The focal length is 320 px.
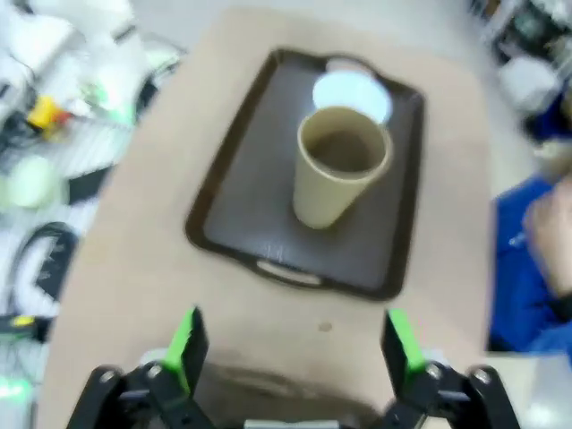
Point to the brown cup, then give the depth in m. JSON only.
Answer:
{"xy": [342, 166], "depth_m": 0.389}

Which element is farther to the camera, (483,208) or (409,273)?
(483,208)

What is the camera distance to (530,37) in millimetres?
1679

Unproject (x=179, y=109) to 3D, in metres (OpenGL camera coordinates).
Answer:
(-0.174, 0.172, -0.494)

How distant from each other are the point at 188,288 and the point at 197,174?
16.4 centimetres

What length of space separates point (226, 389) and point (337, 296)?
181 mm

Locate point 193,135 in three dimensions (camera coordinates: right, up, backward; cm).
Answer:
(-14.2, 12.2, -47.7)

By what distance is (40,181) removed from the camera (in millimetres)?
530

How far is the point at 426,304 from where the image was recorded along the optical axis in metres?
0.402

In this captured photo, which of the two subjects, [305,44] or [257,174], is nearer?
[257,174]

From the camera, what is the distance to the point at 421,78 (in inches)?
22.54

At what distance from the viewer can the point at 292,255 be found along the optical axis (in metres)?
0.413

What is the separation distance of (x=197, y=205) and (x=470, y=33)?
2813 mm

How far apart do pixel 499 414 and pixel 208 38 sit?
683 millimetres

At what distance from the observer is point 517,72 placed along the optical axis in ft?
5.407

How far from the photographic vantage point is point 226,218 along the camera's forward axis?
426 mm

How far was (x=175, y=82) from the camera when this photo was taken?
51.6 centimetres

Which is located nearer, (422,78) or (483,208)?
(483,208)
